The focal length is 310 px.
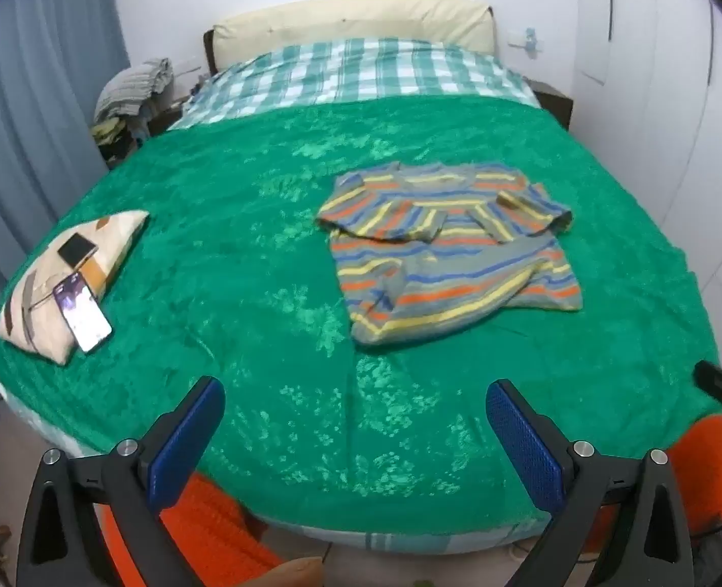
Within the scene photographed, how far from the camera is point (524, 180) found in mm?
539

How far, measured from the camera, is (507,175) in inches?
21.75

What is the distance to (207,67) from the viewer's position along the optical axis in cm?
147.0

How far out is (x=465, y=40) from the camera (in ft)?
3.966

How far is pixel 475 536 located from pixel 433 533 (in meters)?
0.052

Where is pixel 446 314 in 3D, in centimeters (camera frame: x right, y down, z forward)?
(10.0, 2.4, 36.1)

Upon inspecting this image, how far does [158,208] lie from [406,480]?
0.709 metres

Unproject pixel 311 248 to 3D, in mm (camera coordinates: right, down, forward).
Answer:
(-74, -68, 464)

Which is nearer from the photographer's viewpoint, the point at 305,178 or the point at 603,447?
the point at 603,447

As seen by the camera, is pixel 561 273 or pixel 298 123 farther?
pixel 298 123

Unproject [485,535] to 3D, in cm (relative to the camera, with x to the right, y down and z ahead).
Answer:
(13.9, 26.5, 24.7)

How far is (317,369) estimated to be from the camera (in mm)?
343

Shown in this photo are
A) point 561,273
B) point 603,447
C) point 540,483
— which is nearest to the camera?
point 540,483

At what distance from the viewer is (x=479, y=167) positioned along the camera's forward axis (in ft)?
1.903

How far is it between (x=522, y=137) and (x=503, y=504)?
2.771 feet

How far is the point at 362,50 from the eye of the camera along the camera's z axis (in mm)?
1183

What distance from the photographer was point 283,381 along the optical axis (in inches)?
13.23

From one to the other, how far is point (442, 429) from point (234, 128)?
1.070 meters

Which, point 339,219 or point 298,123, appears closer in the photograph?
point 339,219

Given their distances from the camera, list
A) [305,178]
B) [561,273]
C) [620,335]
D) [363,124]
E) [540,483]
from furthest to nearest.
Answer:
[363,124] > [305,178] > [561,273] > [620,335] > [540,483]

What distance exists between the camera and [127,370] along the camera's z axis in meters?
0.347

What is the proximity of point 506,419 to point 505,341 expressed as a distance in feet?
0.925

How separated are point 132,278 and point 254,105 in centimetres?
100.5
